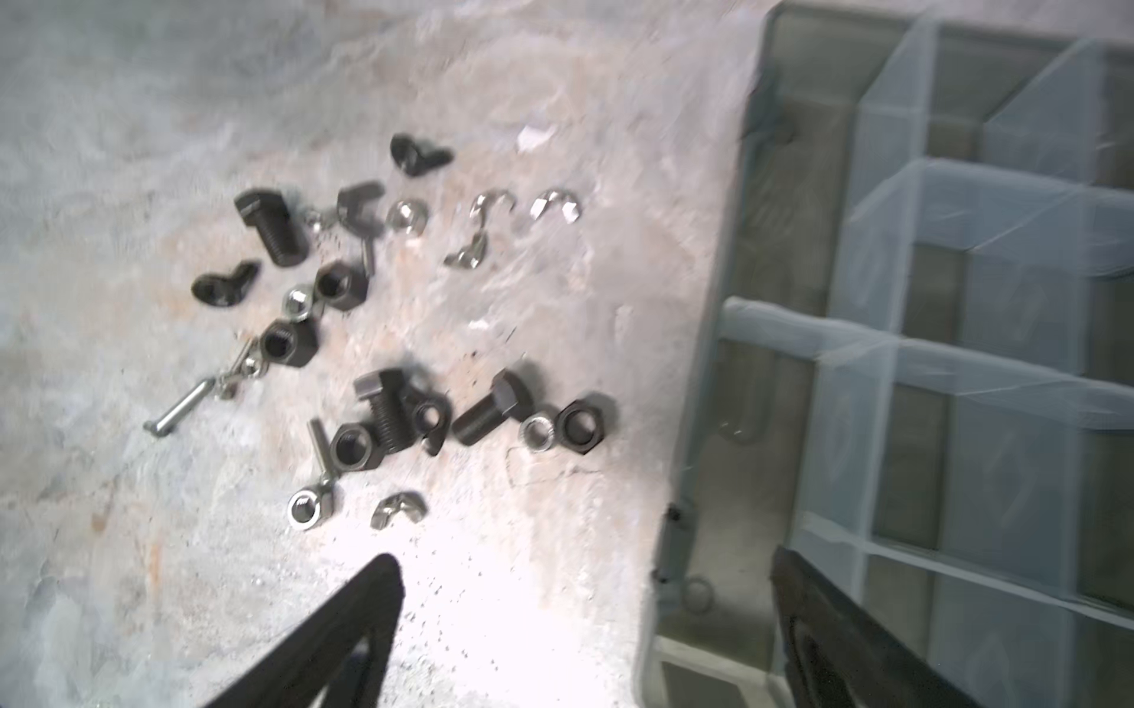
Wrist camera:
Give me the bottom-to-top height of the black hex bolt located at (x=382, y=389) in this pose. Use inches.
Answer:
I'd say 0.6 inches.
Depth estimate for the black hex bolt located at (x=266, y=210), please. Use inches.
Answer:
Approximately 9.3 inches.
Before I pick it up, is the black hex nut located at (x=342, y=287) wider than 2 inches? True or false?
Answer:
false
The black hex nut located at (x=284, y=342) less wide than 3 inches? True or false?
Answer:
true
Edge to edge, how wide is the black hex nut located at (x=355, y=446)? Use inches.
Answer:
My estimate is 1.0 inches.
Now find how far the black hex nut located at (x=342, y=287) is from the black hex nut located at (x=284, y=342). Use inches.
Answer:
About 1.8 inches apart.
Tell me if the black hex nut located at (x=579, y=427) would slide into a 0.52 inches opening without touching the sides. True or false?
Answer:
false
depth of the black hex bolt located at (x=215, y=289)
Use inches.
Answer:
9.5 inches from the camera.
